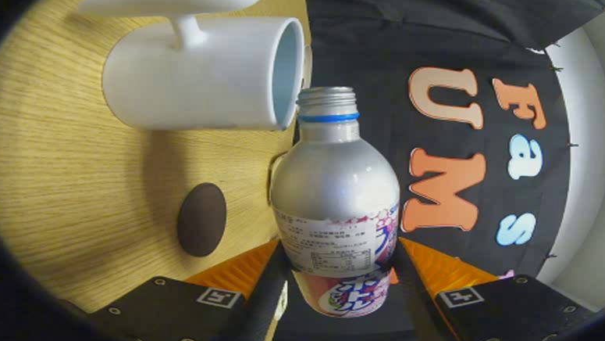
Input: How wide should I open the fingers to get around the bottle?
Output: 59 millimetres
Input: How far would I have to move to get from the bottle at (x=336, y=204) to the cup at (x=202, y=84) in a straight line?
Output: 76 millimetres
